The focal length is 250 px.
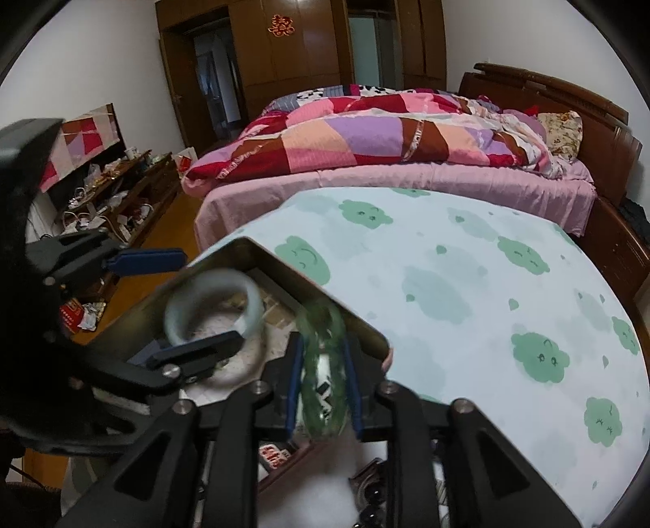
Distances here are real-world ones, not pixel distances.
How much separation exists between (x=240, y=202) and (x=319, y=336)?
705 mm

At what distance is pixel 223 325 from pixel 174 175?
2288 millimetres

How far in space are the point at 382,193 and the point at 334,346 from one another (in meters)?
0.246

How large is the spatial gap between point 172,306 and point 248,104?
324.6cm

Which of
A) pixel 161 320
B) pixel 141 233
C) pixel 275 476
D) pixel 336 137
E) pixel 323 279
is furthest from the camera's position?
pixel 141 233

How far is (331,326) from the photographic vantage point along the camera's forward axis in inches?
4.91

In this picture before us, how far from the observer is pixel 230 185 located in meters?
0.734

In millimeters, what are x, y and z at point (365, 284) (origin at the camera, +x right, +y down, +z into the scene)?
(40, 6, 208)

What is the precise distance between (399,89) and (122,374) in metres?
3.446

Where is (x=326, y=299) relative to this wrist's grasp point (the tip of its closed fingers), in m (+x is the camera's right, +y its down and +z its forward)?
(0.004, -0.023, 0.020)

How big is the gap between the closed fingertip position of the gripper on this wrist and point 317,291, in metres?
0.038

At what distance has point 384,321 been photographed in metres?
0.183

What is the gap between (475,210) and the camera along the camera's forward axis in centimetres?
25.8

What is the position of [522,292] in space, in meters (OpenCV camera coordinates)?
(0.192, 0.014, 0.174)

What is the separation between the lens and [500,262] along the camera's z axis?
0.201 meters

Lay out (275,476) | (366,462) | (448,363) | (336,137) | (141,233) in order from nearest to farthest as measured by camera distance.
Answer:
(275,476)
(366,462)
(448,363)
(336,137)
(141,233)

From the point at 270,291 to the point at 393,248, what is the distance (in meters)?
0.123

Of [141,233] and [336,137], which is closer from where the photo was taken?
[336,137]

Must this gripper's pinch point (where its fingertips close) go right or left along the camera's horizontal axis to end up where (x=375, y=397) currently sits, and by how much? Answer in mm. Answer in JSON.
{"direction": "right", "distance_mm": 19}

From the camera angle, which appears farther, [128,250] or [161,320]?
[161,320]

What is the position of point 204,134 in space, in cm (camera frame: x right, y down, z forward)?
(-166.4, -210.7, 295.5)

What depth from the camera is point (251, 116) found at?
259.0 cm

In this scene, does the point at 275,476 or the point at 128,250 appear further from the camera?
the point at 128,250

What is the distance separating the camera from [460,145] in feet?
2.318

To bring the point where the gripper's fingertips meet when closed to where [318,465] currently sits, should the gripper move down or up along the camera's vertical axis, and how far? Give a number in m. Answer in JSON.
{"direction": "down", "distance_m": 0.074}

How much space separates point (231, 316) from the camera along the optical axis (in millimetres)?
193

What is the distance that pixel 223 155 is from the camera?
2.456ft
